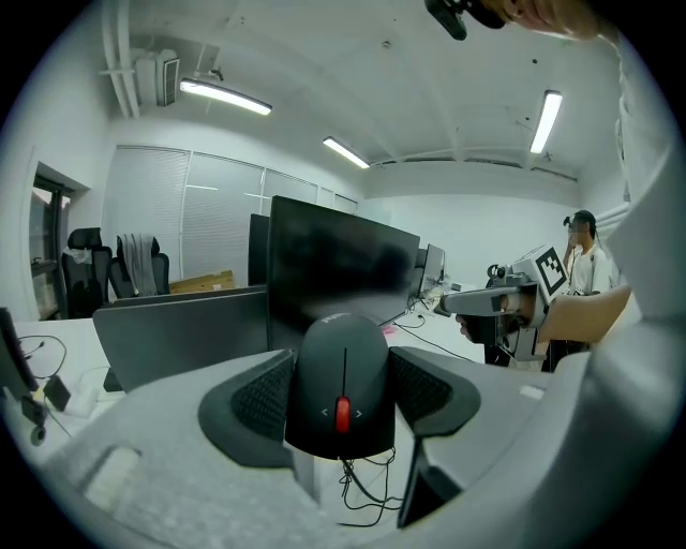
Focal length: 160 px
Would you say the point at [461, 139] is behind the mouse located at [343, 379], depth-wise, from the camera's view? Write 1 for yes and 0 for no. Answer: 1
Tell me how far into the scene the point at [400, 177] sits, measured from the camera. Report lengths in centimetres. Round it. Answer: 398 cm.
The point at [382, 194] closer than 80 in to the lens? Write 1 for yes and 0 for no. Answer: 0
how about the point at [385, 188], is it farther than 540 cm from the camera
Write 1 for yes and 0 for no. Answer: 0
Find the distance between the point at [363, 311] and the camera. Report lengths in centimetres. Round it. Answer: 47 cm.
